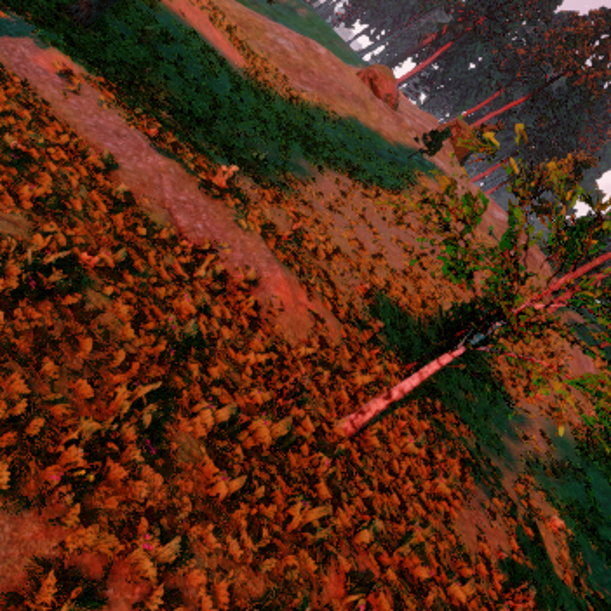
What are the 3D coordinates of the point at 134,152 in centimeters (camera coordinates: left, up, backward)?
(407, 383, -1423)

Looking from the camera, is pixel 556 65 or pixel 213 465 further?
pixel 556 65

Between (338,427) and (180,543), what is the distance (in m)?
5.27

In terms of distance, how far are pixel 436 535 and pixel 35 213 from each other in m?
9.35

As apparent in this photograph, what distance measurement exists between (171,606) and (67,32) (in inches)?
742

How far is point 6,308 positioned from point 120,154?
7.68m

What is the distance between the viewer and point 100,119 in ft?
48.6

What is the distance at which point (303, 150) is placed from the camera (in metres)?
26.9

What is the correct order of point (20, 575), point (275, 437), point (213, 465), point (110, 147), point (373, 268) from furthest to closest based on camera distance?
point (373, 268), point (110, 147), point (275, 437), point (213, 465), point (20, 575)

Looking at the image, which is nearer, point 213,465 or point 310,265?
point 213,465

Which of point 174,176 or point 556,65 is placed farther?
point 556,65

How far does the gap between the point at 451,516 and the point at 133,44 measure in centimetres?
2061

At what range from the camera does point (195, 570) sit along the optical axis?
633cm

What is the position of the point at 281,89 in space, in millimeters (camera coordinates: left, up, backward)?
(1391, 13786, -34917)

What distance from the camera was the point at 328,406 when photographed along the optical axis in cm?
1208

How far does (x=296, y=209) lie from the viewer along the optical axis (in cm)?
2036

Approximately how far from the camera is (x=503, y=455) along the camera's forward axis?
1736 centimetres

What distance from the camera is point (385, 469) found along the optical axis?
39.5ft

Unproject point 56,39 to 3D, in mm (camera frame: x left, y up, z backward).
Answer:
(7293, 8050, -17403)

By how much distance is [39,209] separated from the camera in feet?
31.7

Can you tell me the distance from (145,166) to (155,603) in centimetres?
1047

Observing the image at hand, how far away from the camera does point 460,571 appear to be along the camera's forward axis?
1109 centimetres

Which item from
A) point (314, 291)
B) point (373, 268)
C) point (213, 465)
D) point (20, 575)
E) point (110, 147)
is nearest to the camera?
point (20, 575)
